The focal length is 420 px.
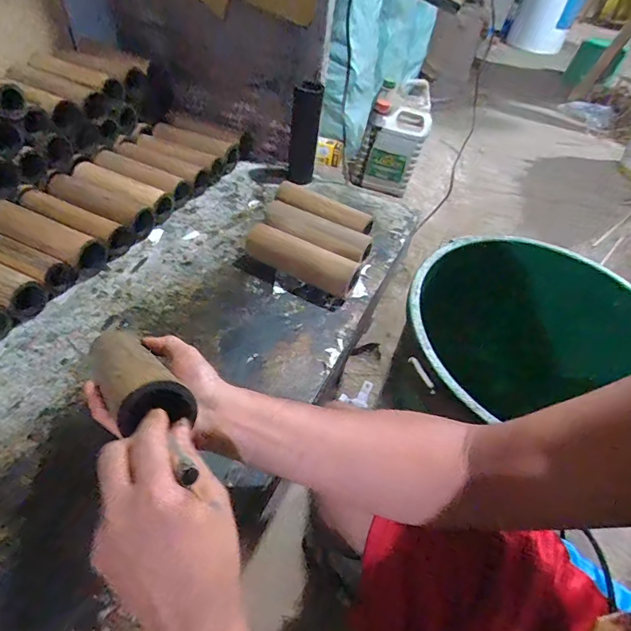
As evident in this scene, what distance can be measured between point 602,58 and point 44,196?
2.61 meters

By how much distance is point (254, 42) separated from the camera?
0.76 meters

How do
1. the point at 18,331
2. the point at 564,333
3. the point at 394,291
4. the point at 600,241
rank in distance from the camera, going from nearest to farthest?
the point at 18,331 → the point at 564,333 → the point at 394,291 → the point at 600,241

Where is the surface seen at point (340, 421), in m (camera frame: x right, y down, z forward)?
(0.022, 0.093, 0.365)

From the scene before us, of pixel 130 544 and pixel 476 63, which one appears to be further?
pixel 476 63

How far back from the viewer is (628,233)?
135.1 cm

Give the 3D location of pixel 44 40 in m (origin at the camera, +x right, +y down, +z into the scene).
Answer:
(-0.496, -0.501, 0.770)

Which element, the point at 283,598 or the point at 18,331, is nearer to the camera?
the point at 18,331

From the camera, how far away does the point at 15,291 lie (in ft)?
1.70

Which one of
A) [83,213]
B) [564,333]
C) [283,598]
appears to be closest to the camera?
[83,213]

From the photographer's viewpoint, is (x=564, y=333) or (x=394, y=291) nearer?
(x=564, y=333)

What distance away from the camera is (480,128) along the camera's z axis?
1788 millimetres

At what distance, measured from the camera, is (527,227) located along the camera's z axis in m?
1.42

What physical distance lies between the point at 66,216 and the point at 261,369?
1.289 feet

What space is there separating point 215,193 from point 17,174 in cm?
31.1

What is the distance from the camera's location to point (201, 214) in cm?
75.1

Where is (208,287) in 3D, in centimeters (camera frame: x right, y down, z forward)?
(-16.1, -4.2, 62.3)

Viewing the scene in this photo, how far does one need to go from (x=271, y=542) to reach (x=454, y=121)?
1692 millimetres

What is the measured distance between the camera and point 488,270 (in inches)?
34.47

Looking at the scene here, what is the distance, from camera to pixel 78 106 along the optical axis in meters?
0.69

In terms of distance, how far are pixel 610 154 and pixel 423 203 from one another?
86.1 cm

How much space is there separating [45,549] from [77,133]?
66.5cm

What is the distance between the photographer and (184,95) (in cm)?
91.6
